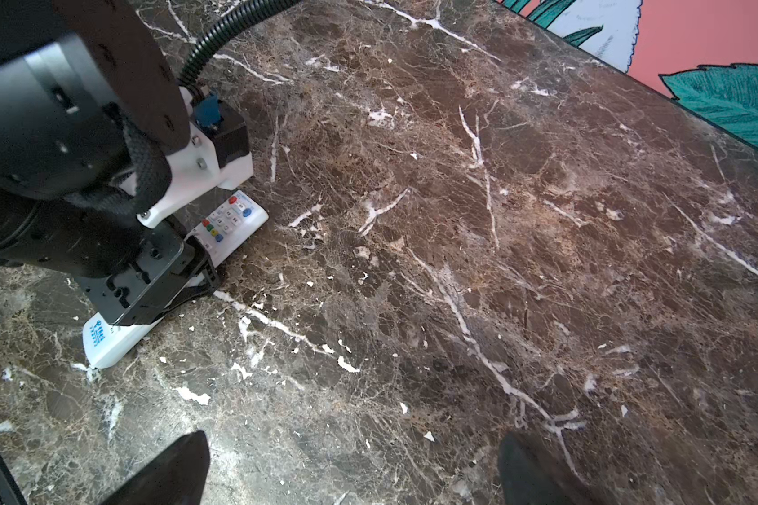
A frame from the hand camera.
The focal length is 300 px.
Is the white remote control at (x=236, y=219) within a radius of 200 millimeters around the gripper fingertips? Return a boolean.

False

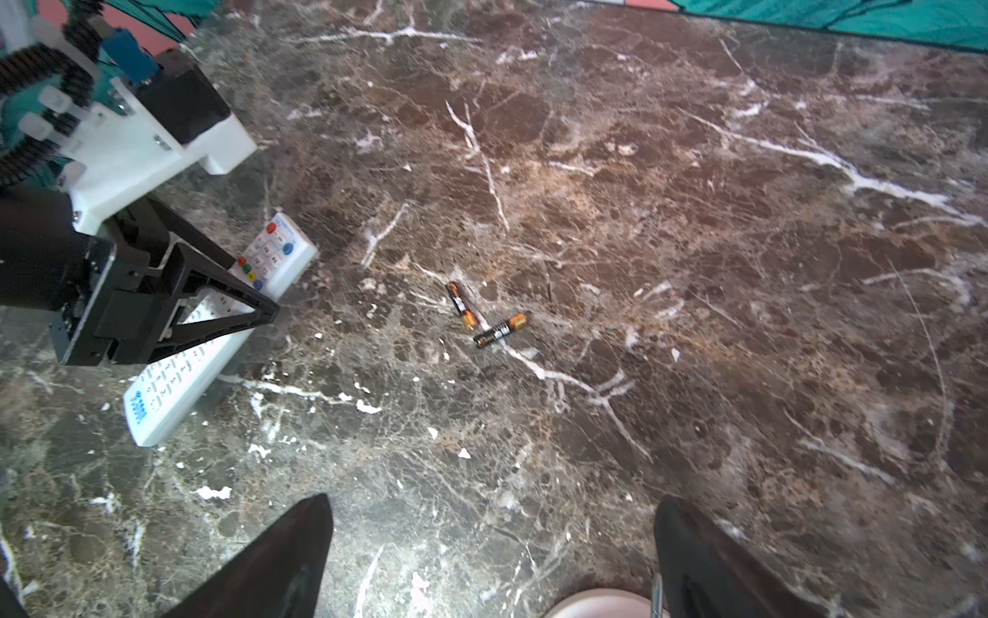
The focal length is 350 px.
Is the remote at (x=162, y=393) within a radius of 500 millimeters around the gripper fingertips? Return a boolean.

True

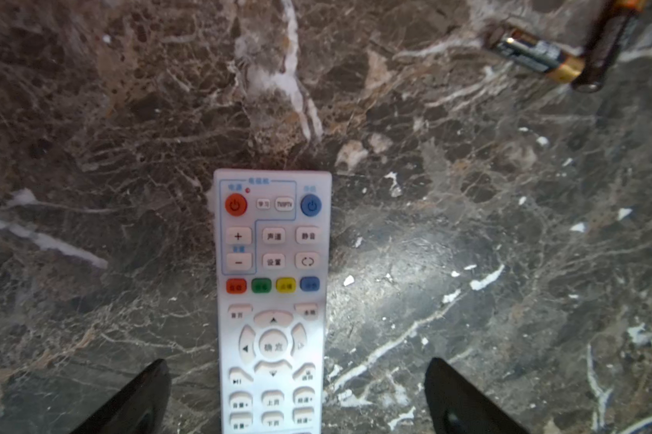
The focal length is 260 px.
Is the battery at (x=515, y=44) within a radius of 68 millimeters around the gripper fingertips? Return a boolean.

False

